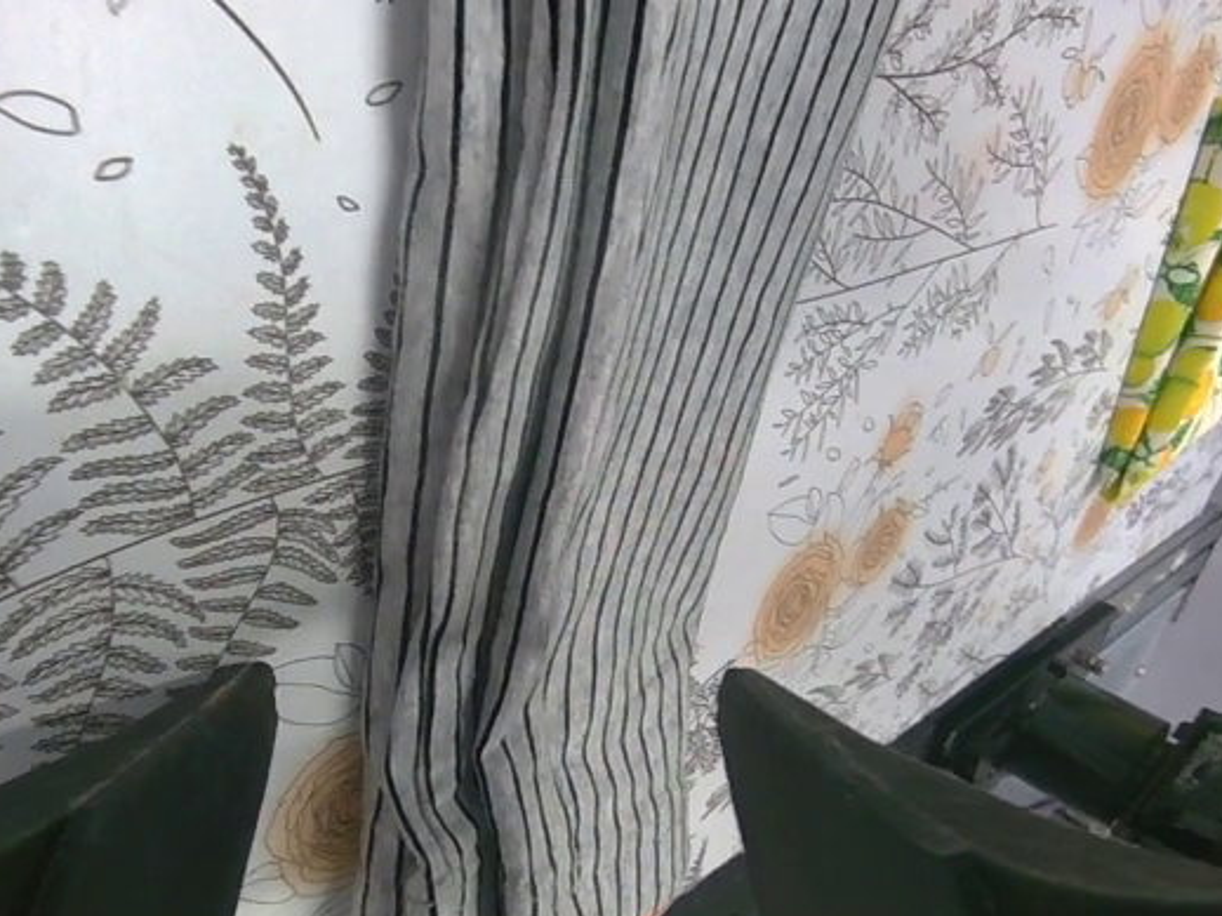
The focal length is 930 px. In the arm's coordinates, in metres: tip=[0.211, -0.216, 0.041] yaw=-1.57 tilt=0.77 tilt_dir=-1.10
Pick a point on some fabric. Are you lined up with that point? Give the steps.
Fabric: pixel (627, 158)
Where the gripper would land if lowered straight down: (448, 652)
Offset right in the picture: about 0.025 m
Offset up in the picture: about 0.076 m
Picture right, in the arm's axes = (cos(yaw), sin(yaw)) = (cos(-1.57), sin(-1.57)) = (0.001, -1.000)
Picture up, in the arm's axes = (-sin(yaw), cos(yaw)) = (1.000, 0.001)
Move = offset right * picture right + offset up * picture up = 0.025 * (0.001, -1.000) + 0.076 * (1.000, 0.001) = (0.076, -0.025) m
New position = tip + move = (0.211, -0.216) + (0.076, -0.025) = (0.287, -0.241) m
Distance to move = sqrt(0.076^2 + (-0.025)^2) = 0.080 m
Lined up (within 0.02 m)? 0.080 >= 0.02, so no
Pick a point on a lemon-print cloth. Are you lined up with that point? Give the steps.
Lemon-print cloth: pixel (1204, 335)
Where the gripper would land if lowered straight down: (448, 652)
Offset right in the picture: about 0.361 m
Offset up in the picture: about -0.014 m (measured in the arm's xy plane; from this camera angle, the point appears above the landing spot)
Picture right, in the arm's axes = (cos(yaw), sin(yaw)) = (cos(-1.57), sin(-1.57)) = (0.001, -1.000)
Picture up, in the arm's axes = (-sin(yaw), cos(yaw)) = (1.000, 0.001)
Move = offset right * picture right + offset up * picture up = 0.361 * (0.001, -1.000) + (-0.014) * (1.000, 0.001) = (-0.014, -0.361) m
New position = tip + move = (0.211, -0.216) + (-0.014, -0.361) = (0.197, -0.577) m
Distance to move = sqrt((-0.014)^2 + (-0.361)^2) = 0.361 m
Lined up (within 0.02 m)? 0.361 >= 0.02, so no
